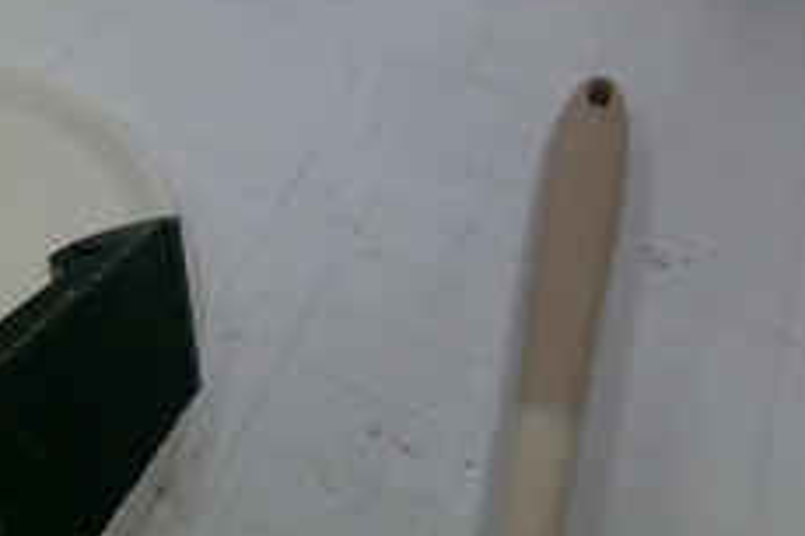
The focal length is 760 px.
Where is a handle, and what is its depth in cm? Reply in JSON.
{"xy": [575, 260], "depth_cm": 20.5}
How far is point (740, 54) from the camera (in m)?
0.285
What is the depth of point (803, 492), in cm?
18.7
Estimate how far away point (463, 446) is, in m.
0.189
